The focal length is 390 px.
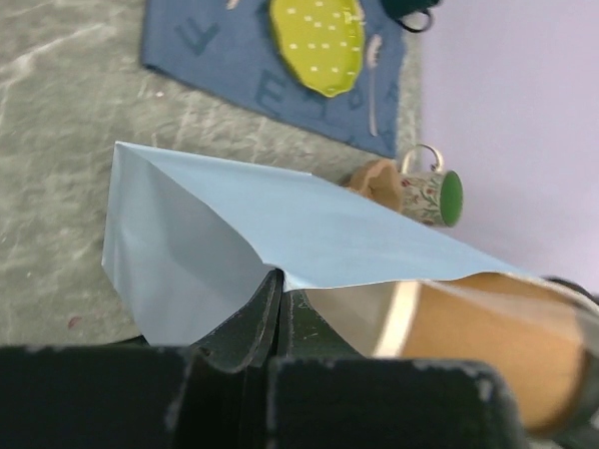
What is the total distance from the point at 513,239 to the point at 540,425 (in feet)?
2.165

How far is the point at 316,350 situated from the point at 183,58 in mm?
428

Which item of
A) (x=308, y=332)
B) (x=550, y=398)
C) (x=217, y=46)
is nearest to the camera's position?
(x=308, y=332)

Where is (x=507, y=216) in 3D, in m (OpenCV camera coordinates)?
(0.410, -0.015, 0.768)

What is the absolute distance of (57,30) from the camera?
0.352 metres

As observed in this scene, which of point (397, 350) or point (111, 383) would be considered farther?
point (397, 350)

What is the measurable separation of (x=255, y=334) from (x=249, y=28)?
497 mm

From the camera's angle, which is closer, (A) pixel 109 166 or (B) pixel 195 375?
(B) pixel 195 375

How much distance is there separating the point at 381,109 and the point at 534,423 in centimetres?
61.9

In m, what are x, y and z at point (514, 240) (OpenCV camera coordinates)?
(0.422, 0.031, 0.763)

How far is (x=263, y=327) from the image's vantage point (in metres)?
0.090

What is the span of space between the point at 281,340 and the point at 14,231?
1.140 ft

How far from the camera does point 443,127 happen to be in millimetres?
848

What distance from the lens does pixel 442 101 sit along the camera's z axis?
0.844m

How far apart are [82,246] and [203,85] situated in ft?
0.717

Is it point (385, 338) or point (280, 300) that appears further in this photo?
point (385, 338)

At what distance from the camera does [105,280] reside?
0.387 metres

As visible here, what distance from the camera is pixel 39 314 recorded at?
13.67 inches

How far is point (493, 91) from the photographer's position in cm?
77.0

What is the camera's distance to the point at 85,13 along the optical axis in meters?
0.368

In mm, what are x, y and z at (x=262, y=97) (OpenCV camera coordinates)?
(-48, -166, 519)

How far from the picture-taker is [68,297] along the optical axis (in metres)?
0.364

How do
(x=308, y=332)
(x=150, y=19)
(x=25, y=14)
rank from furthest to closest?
(x=150, y=19)
(x=25, y=14)
(x=308, y=332)
